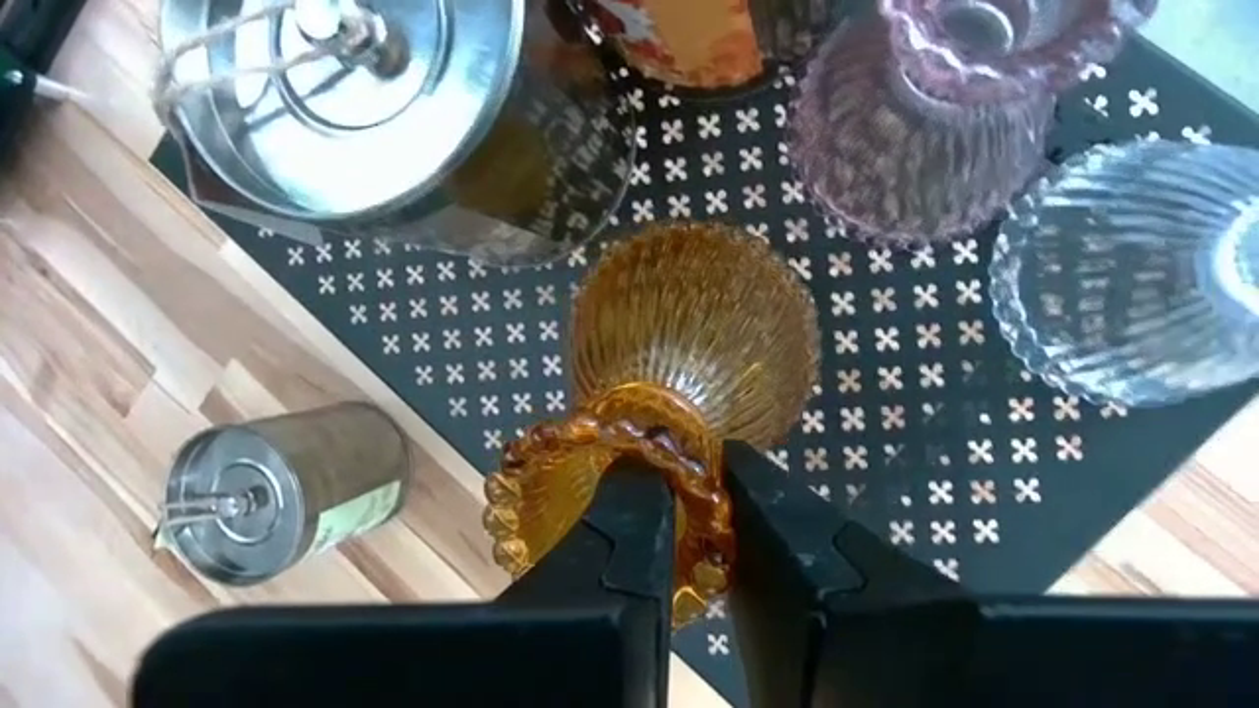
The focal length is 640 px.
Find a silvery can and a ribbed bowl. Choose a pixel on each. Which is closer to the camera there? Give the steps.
Silvery can: at (286, 482), depth ≈ 28.4 cm
Ribbed bowl: at (1126, 256), depth ≈ 14.3 cm
Comparison: 14.3 < 28.4
Answer: ribbed bowl
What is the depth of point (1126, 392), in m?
0.163
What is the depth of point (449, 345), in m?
0.207
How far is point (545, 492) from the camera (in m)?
0.094
